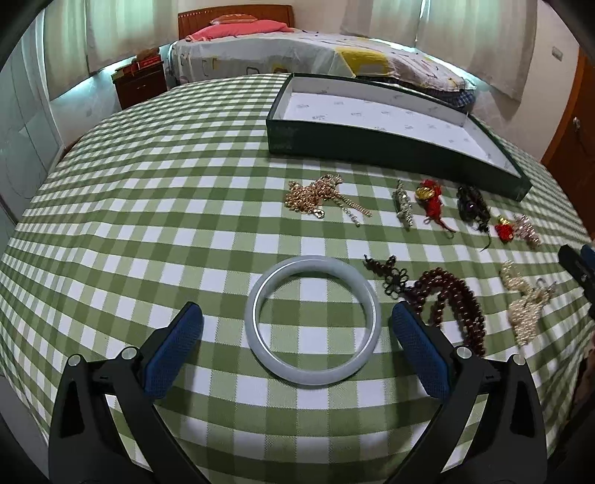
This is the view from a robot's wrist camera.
(1) How far does pixel (318,191) sit from pixel (190,218)? Measure in centimetres. Digits only.
Solution: 9.4
(2) need distance pixel (289,401) to pixel (256,179)
Measure in centimetres. Digits only.
Solution: 15.3
(3) Is pixel (166,310) nearer to the camera than pixel (368,405), or the other way round?
Solution: pixel (368,405)
